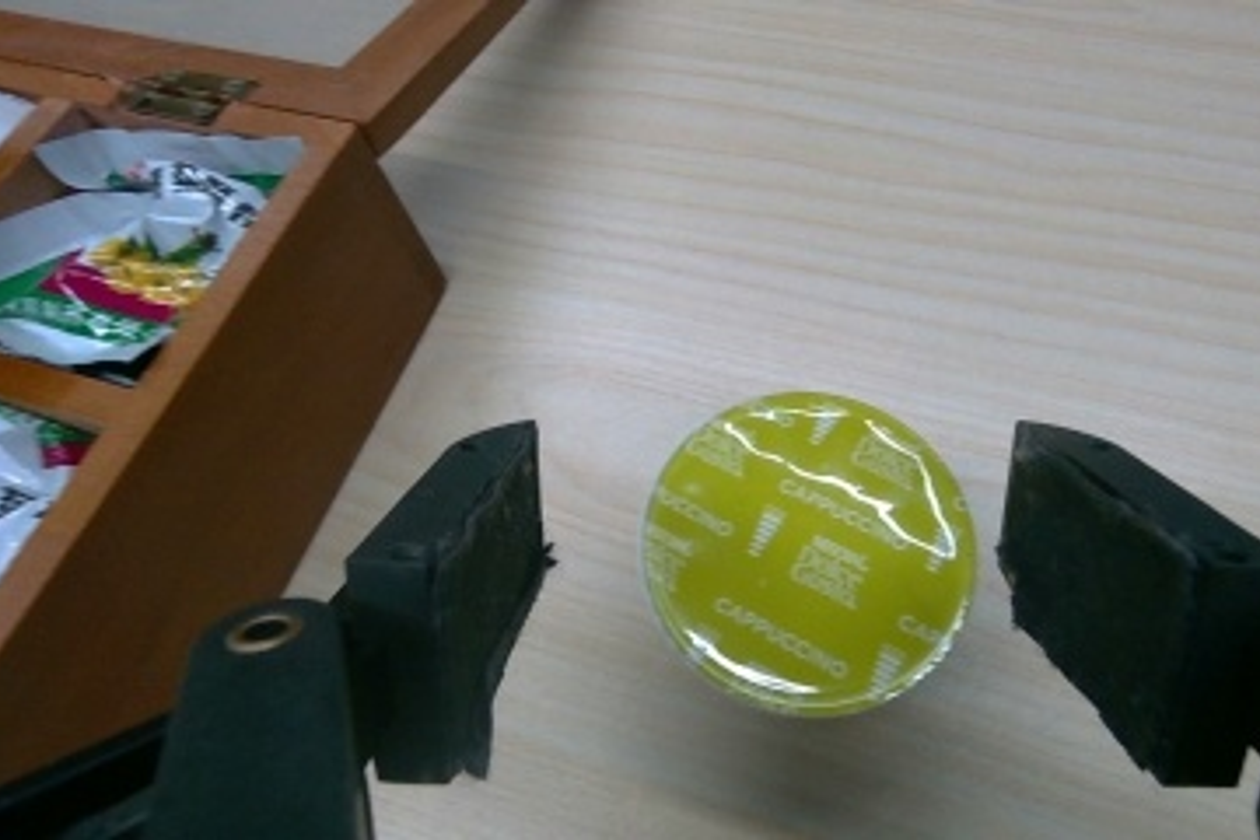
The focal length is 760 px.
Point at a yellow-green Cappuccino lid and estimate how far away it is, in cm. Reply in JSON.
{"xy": [806, 516], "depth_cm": 12.2}
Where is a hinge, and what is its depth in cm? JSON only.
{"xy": [180, 96], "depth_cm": 15.5}
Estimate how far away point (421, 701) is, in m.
0.069
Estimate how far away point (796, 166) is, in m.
0.204
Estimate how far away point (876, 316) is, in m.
0.181
